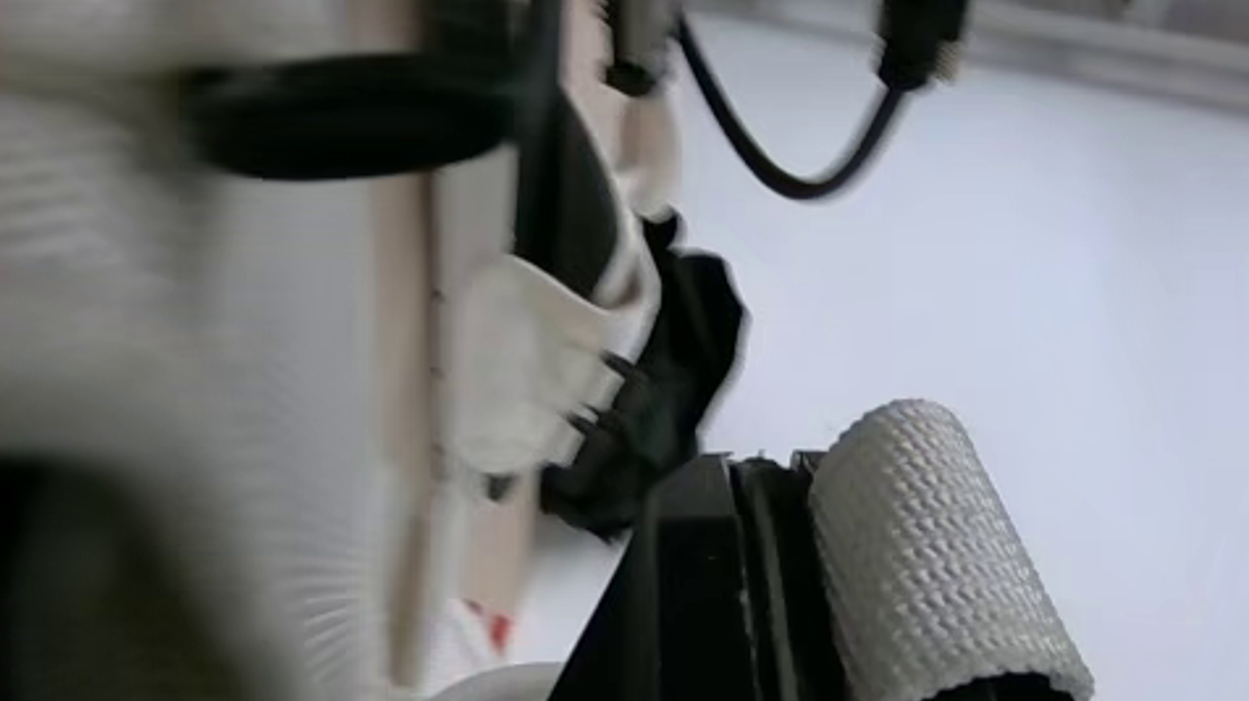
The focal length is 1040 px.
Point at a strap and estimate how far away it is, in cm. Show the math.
Pixel: (945, 576)
Edge pixels: (828, 589), (1023, 547)
Size in the image = √((1023 − 828)² + (589 − 547)²) = 199 px
True size ≈ 1.3 cm
Depth = focal length × true size / size in the image = 1040 × 1.3 / 199 = 6.8 cm
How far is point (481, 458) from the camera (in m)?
0.388
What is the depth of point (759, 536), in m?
0.072
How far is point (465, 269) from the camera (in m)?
0.317
